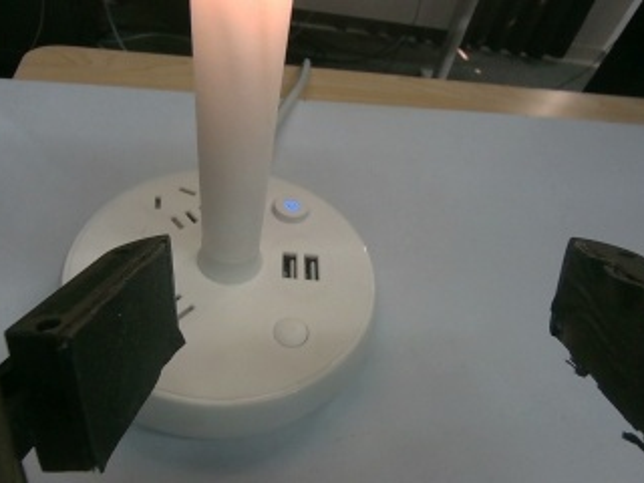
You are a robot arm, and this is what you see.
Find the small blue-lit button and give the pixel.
(290, 208)
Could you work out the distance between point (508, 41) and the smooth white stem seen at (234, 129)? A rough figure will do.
2.36m
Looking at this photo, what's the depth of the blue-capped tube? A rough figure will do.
No blue-capped tube in view
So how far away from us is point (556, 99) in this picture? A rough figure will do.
0.45m
